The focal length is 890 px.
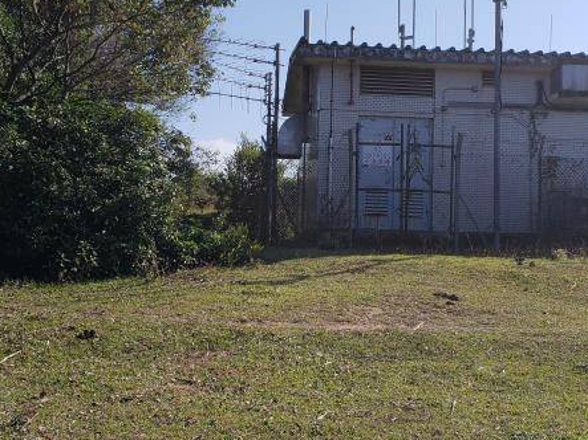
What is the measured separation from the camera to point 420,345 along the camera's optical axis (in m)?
6.78

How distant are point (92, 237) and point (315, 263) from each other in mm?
2733

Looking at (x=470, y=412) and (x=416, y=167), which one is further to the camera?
(x=416, y=167)

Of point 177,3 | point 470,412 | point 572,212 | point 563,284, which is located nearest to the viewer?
point 470,412

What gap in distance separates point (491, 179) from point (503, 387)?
10.1 m

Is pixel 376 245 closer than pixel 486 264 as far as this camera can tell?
No

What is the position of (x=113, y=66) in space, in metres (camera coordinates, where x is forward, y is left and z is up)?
(13.71, 2.75, 2.35)

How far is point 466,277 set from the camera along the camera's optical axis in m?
10.1

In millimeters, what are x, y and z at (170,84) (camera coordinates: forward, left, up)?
(14050, 1933, 2141)

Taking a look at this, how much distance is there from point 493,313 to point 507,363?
2087mm

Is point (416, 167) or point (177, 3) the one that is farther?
point (416, 167)

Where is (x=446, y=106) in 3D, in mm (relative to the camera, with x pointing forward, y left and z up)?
(15874, -2756, 2047)

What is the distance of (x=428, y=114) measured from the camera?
15.8 m

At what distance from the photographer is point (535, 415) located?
203 inches

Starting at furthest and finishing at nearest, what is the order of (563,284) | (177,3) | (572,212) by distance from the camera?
(572,212) → (177,3) → (563,284)

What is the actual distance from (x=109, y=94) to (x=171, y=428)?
10.2 meters

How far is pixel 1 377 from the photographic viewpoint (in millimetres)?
5740

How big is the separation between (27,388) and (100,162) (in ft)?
17.9

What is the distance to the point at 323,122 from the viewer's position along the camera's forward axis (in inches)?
612

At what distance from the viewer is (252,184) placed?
54.5 ft

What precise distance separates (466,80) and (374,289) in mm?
7843

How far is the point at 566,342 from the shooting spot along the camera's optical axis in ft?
22.9

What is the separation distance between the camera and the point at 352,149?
14.6 metres
